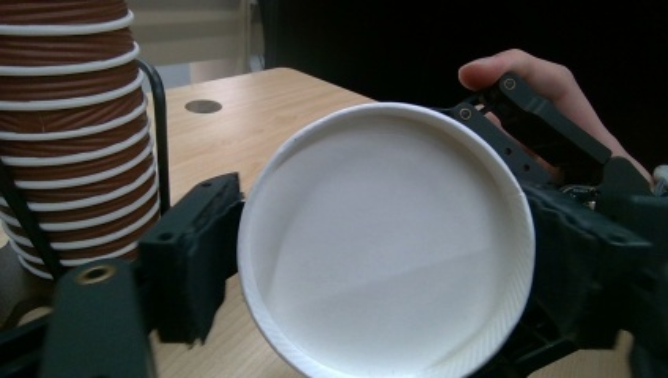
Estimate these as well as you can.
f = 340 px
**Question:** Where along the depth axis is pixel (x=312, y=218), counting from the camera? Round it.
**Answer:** 3 inches

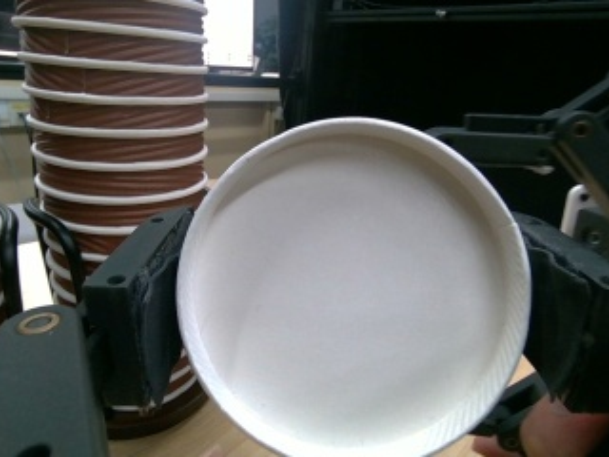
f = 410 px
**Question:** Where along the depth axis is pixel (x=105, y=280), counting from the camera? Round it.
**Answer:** 3 inches

